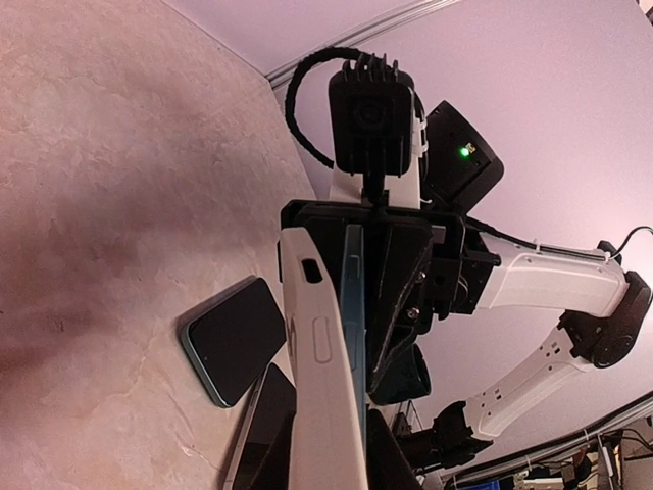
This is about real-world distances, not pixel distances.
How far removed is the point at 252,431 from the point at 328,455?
235 millimetres

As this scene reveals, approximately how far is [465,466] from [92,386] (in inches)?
32.28

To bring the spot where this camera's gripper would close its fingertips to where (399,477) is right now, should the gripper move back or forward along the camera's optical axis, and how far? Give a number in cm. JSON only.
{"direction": "back", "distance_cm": 3.5}

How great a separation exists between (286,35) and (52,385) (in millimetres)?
707

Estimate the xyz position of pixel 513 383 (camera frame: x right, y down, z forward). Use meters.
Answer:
(0.264, 0.195, 0.439)

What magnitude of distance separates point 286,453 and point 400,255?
0.357 ft

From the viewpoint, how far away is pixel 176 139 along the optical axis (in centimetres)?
32.6

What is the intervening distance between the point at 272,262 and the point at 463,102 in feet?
1.731

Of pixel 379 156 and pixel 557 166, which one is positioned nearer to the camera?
pixel 379 156

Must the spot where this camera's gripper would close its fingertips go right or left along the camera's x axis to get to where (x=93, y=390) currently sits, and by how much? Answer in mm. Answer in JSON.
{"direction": "left", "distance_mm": 129}

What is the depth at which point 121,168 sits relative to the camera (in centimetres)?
24.3

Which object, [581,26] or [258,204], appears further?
[581,26]

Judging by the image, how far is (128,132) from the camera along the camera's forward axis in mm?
262

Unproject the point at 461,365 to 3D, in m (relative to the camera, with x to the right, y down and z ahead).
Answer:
(0.279, 0.250, 0.686)

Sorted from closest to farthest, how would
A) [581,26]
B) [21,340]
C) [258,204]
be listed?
[21,340] → [258,204] → [581,26]

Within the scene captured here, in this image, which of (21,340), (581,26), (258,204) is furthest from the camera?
(581,26)

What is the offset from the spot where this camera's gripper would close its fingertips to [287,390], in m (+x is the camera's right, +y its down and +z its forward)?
(-0.040, 0.087, 0.230)

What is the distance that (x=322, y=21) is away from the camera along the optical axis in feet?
2.097

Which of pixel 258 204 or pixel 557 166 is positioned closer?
pixel 258 204

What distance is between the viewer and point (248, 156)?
47.2 centimetres

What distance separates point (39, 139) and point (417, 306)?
0.827 feet

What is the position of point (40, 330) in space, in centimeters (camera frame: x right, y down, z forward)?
(-14.8, 4.4, 14.1)

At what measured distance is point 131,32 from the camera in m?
0.303

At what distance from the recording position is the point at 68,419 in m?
0.135

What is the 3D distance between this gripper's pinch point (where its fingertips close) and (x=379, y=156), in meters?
0.115

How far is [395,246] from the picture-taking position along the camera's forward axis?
0.160 metres

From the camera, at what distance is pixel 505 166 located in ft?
2.121
